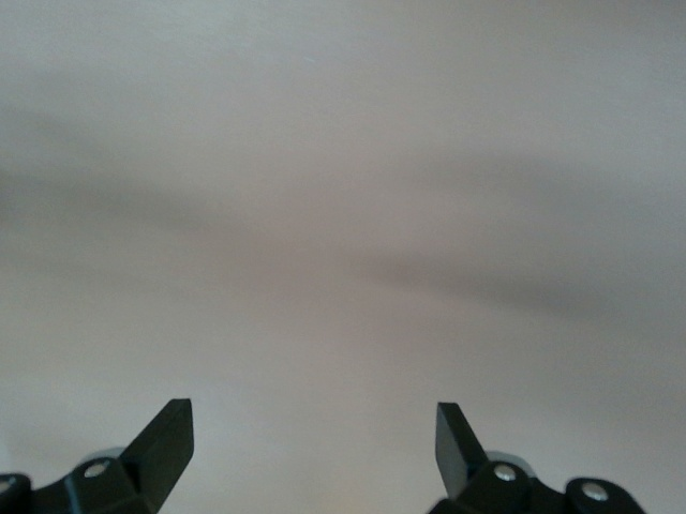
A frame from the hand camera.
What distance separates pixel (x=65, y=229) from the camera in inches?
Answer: 17.9 in.
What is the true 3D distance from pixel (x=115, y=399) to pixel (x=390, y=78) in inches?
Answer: 20.9 in.
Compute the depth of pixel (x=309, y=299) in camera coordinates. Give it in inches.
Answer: 18.2 in.
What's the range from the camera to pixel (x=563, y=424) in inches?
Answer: 19.5 in.
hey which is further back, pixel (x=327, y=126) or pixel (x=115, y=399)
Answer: Pixel (x=115, y=399).
